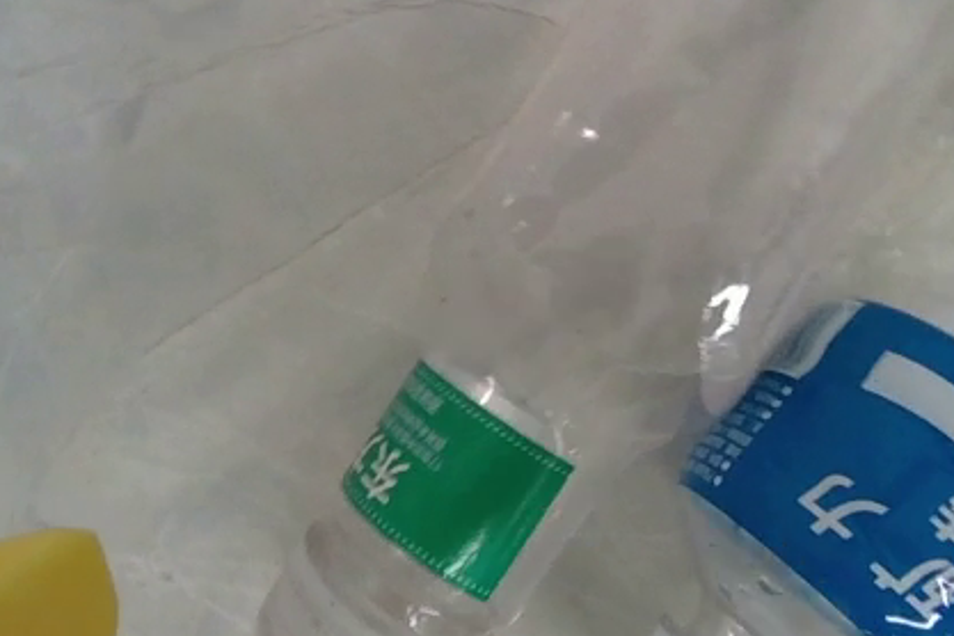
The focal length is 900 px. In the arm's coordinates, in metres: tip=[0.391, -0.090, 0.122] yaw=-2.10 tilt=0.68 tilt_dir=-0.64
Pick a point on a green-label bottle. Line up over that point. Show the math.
Green-label bottle: at (454, 477)
Where the gripper would land: (527, 529)
Offset right in the image ≈ -0.012 m
Offset up in the image ≈ 0.008 m
Image right, in the arm's axes = (cos(yaw), sin(yaw)) = (cos(-2.10), sin(-2.10)) = (-0.505, -0.863)
Image up, in the arm's axes = (-sin(yaw), cos(yaw)) = (0.863, -0.505)
Move = offset right × image right + offset up × image up = -0.012 × (-0.505, -0.863) + 0.008 × (0.863, -0.505) = (0.013, 0.006) m
New position = tip + move = (0.391, -0.090) + (0.013, 0.006) = (0.404, -0.084) m
Distance to move = √(0.013² + 0.006²) = 0.014 m
Lined up already (within 0.02 m)? 0.014 < 0.02, so yes
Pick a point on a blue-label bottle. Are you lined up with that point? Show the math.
Blue-label bottle: at (907, 522)
Where the gripper would land: (527, 529)
Offset right in the image ≈ 0.056 m
Offset up in the image ≈ 0.001 m
Image right, in the arm's axes = (cos(yaw), sin(yaw)) = (cos(-2.10), sin(-2.10)) = (-0.505, -0.863)
Image up, in the arm's axes = (-sin(yaw), cos(yaw)) = (0.863, -0.505)
Move = offset right × image right + offset up × image up = 0.056 × (-0.505, -0.863) + 0.001 × (0.863, -0.505) = (-0.027, -0.049) m
New position = tip + move = (0.391, -0.090) + (-0.027, -0.049) = (0.364, -0.139) m
Distance to move = √((-0.027)² + (-0.049)²) = 0.056 m
Lined up (within 0.02 m)? 0.056 ≥ 0.02, so no
